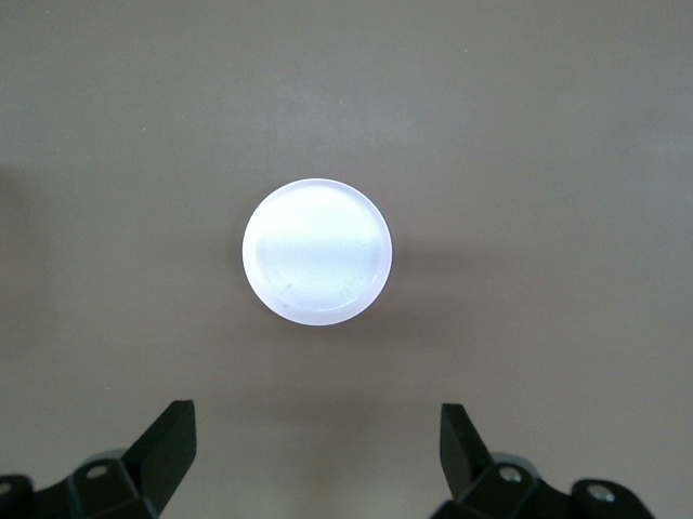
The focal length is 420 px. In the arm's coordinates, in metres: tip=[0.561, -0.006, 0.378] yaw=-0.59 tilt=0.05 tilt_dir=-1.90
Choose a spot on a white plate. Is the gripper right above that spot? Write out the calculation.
White plate: at (316, 251)
Spot straight below the gripper: (334, 261)
Offset right in the picture ≈ -0.022 m
Offset up in the picture ≈ 0.013 m
Picture right, in the arm's axes = (cos(yaw), sin(yaw)) = (cos(-0.59), sin(-0.59)) = (0.831, -0.556)
Picture up, in the arm's axes = (-sin(yaw), cos(yaw)) = (0.556, 0.831)
Move = offset right × picture right + offset up × picture up = -0.022 × (0.831, -0.556) + 0.013 × (0.556, 0.831) = (-0.011, 0.023) m
Goal = tip + move = (0.561, -0.006) + (-0.011, 0.023) = (0.550, 0.017) m
Distance to move = √((-0.011)² + 0.023²) = 0.025 m
Lined up (within 0.02 m)? 0.025 ≥ 0.02, so no
